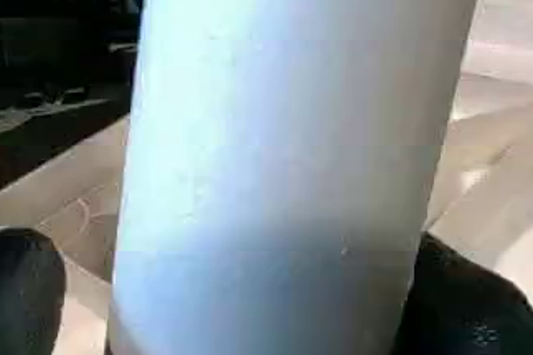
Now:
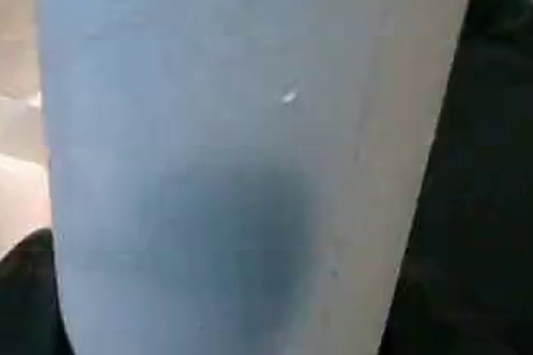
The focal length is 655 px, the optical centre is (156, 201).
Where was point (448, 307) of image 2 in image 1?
on the gripper
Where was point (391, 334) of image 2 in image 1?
on the gripper
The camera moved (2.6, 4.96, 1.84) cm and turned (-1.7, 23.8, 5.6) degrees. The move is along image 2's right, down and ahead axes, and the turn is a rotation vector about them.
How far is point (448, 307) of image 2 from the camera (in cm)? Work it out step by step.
Match in image 1: it moves with the camera, so can't triangulate
Depth: about 7.2 cm
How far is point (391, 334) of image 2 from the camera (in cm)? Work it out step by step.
Match in image 1: it moves with the camera, so can't triangulate
Depth: about 7.1 cm
